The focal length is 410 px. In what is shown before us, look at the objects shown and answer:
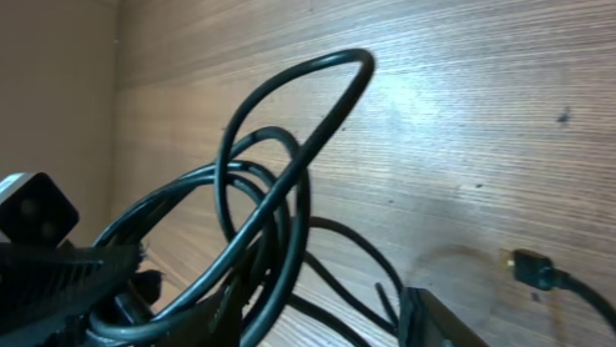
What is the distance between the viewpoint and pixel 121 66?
793 mm

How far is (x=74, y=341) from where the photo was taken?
0.543ft

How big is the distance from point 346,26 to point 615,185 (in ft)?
0.851

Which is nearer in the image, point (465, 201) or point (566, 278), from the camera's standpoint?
point (566, 278)

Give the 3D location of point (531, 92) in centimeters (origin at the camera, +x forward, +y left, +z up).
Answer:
(26.8, -15.4, 5.5)

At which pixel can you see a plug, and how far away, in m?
(534,270), 0.270 m

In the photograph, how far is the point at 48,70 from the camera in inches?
28.92

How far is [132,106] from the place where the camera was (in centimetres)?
75.4

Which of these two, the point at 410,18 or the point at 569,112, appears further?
the point at 410,18

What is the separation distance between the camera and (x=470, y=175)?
0.988 feet

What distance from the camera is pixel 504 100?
0.924 ft

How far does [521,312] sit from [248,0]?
44.1 cm

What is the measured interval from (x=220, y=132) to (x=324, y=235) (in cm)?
22.3

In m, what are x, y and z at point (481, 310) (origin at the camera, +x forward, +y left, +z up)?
(0.297, -0.130, -0.101)

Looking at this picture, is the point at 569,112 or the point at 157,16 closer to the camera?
the point at 569,112

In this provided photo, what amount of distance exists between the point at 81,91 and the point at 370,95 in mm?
642

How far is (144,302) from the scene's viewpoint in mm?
169

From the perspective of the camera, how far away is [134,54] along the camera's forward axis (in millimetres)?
748
